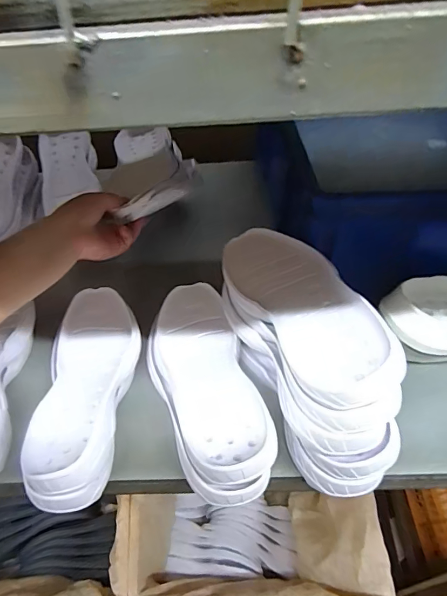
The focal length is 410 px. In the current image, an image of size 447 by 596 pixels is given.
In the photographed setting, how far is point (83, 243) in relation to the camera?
1.483 ft

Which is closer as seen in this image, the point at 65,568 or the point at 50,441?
the point at 50,441

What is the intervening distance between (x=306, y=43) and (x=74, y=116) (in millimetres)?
78

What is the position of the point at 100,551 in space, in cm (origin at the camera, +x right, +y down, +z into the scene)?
(-31.7, 64.9, 93.1)

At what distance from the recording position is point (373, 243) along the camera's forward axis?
1.629 ft

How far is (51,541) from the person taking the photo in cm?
93.4

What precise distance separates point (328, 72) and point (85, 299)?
44.0 cm

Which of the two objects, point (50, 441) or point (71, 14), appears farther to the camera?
point (50, 441)

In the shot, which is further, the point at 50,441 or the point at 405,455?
the point at 405,455

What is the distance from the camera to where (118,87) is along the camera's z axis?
14.3cm

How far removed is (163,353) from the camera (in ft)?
1.588

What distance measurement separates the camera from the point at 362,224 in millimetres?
483

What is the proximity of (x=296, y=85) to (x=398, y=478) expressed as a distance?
40.8 cm

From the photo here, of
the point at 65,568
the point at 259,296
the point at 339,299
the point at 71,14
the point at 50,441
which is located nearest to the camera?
the point at 71,14

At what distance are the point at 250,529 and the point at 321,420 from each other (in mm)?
808

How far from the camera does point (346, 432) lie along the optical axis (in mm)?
349

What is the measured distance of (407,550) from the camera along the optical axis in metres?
1.166

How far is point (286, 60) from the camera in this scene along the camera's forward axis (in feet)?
0.473

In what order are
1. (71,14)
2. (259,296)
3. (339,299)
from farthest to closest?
1. (259,296)
2. (339,299)
3. (71,14)

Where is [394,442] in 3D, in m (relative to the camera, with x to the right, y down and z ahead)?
(0.144, 0.133, 0.371)

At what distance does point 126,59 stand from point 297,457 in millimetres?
372

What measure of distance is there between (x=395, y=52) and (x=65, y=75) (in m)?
0.104

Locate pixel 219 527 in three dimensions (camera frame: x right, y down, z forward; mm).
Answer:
(-21, 602, 1001)
